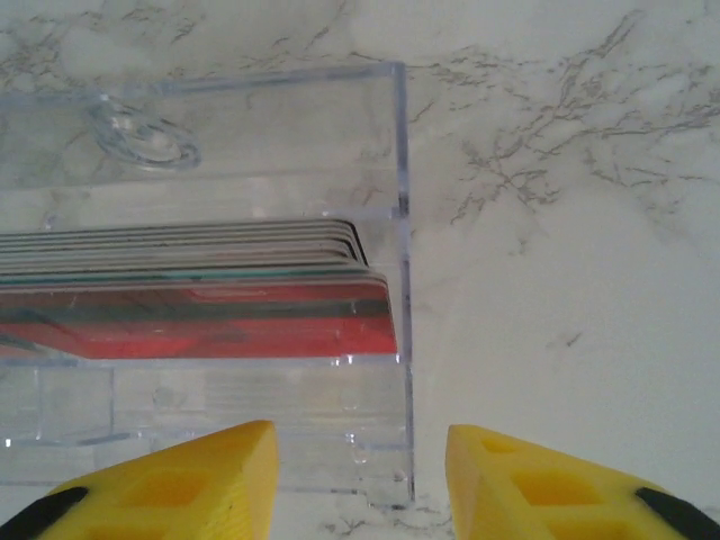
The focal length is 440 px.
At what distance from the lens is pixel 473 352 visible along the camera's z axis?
6.21 inches

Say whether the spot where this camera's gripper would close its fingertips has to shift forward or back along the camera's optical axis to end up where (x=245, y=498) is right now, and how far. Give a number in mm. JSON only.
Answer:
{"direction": "back", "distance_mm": 22}

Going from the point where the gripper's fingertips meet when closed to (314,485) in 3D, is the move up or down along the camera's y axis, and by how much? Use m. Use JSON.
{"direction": "down", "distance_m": 0.042}

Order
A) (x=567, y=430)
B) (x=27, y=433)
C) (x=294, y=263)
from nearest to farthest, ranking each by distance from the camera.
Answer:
(x=294, y=263) < (x=567, y=430) < (x=27, y=433)

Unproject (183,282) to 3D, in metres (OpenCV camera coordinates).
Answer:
(-0.028, 0.001, 0.069)

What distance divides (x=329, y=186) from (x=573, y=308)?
0.322ft

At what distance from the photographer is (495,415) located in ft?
0.51

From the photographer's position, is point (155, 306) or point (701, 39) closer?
point (155, 306)

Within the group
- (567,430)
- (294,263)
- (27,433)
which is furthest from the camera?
(27,433)

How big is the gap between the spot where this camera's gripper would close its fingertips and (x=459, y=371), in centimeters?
7.4

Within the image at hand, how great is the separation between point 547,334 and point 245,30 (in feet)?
0.53

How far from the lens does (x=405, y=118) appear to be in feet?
0.54

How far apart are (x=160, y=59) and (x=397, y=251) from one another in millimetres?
122

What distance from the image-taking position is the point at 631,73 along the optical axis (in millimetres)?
156

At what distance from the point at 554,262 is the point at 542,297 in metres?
0.01

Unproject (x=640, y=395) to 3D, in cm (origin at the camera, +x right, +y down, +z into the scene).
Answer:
(9.7, 4.2, 15.1)

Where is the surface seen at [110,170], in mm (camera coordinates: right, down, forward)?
(-99, -41, 175)

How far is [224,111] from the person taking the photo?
17.1cm

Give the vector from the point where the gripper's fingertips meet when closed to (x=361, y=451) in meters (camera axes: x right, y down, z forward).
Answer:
(0.000, 0.029, 0.067)

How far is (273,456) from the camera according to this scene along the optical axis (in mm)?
90

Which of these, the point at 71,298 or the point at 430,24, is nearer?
the point at 71,298

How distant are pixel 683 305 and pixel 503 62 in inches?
4.19

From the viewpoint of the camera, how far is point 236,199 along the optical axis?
0.555 feet

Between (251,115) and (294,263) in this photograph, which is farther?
(251,115)

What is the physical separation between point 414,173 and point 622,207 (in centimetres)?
7.4

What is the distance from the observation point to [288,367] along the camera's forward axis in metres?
0.17

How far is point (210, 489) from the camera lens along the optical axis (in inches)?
2.51
